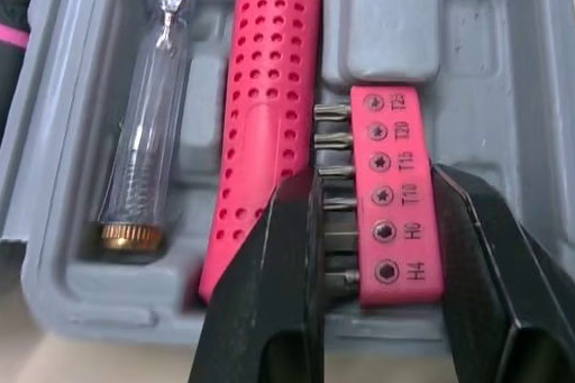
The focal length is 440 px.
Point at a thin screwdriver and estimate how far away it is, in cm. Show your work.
Pixel: (274, 51)
Endpoints: (227, 86), (314, 97)
Span in the image = sqrt((314 - 227)**2 + (97 - 86)**2) = 88 px
Physical span ~ 2.0 cm
Depth = focal length * physical span / span in the image = 440 * 2.0 / 88 = 10.0 cm
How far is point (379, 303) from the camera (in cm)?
8.4
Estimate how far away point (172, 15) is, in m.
0.111
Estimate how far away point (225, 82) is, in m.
0.111
